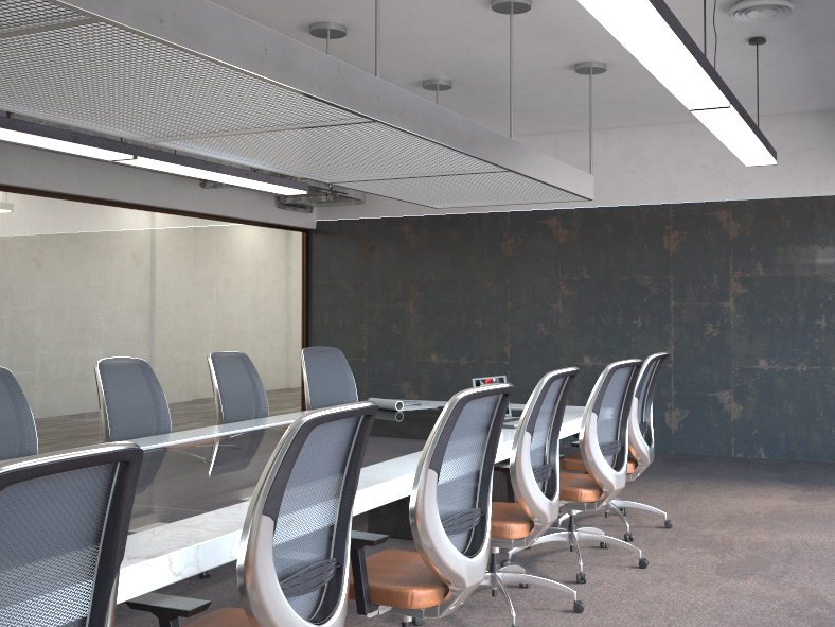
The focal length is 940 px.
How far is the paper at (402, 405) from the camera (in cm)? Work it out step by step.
Opposite edges: (368, 399), (446, 403)
Real span ~ 56.2 cm
Apparent span = sqrt((446 - 368)**2 + (403 - 399)**2) = 78 px
Depth = focal length * real span / apparent span = 940 * 56.2 / 78 = 677.3 cm
